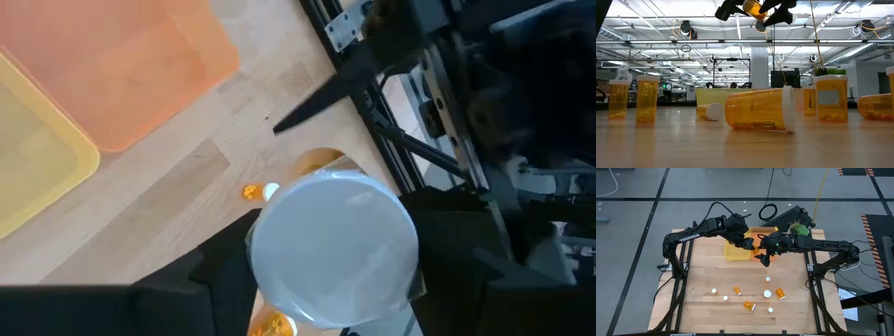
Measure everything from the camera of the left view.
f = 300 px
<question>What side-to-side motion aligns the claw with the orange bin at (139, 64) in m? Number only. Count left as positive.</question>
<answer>+0.196</answer>
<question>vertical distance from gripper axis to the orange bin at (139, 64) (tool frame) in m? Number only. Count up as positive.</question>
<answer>+0.052</answer>
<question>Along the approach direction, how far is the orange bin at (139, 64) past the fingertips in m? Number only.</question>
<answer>0.268</answer>
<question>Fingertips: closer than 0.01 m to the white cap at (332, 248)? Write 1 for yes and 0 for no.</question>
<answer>0</answer>
